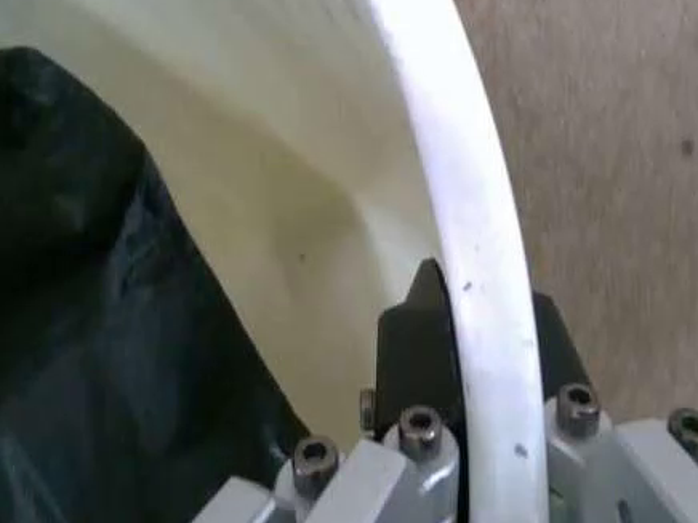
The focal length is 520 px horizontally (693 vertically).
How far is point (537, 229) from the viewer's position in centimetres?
38.9

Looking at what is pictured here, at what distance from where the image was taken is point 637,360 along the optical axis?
35.5 cm

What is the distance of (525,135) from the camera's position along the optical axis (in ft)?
1.306

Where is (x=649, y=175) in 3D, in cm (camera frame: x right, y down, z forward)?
(22.0, -4.8, 36.3)

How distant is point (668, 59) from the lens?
36.5 centimetres

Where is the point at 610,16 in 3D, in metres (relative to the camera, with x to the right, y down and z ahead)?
(0.199, -0.140, 0.382)

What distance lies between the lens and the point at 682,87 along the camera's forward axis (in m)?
0.360

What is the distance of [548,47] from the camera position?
0.396 metres

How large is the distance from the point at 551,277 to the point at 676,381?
102 millimetres

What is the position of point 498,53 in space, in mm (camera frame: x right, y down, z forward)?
(120, -125, 410)

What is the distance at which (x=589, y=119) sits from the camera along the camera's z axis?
0.382m

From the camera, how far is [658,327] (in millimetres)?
352

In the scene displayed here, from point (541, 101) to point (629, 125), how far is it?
0.066m

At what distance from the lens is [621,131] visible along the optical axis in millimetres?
373

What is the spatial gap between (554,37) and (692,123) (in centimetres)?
11.2

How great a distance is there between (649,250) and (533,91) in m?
0.125
